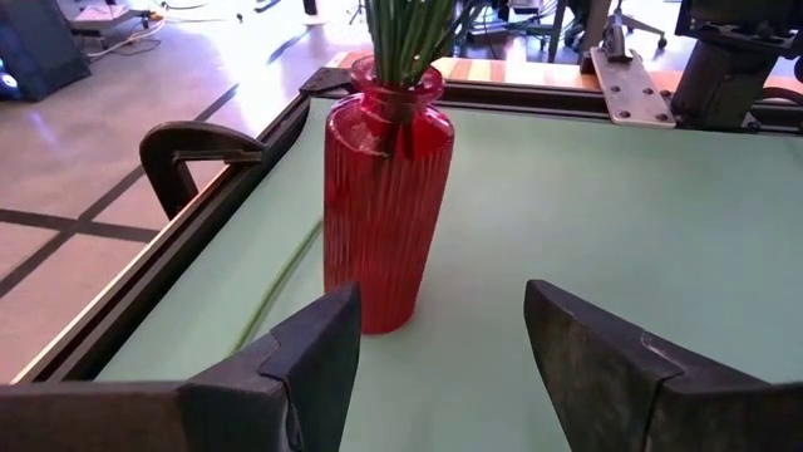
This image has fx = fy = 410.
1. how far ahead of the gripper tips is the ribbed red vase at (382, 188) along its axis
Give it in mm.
56
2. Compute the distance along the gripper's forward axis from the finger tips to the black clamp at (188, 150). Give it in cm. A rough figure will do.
21
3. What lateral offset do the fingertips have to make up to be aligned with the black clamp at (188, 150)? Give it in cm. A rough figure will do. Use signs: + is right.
-18
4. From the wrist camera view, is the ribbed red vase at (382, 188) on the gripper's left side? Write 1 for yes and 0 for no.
1
